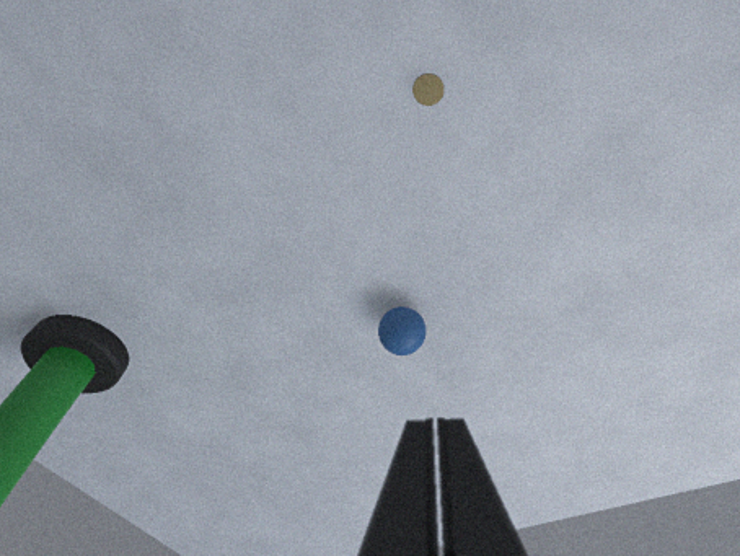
Relative to my fingers, the ball at pixel column 401, row 331 is on my left.
Relative to my fingers, the point at column 44, row 193 is on my left.
For the fingertips to be even with the ball at pixel column 401, row 331, the arm must advance two hundred thirty millimetres.
From the viewpoint of this photo, the point at column 44, row 193 is three hundred eighty-six millimetres away.
